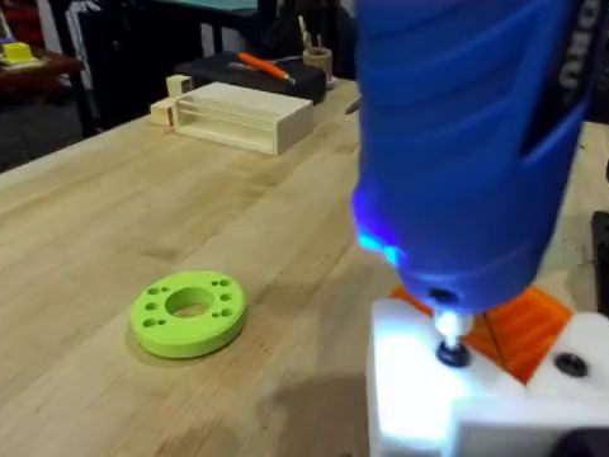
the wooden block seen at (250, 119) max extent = 212 millimetres
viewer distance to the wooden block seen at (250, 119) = 674 millimetres
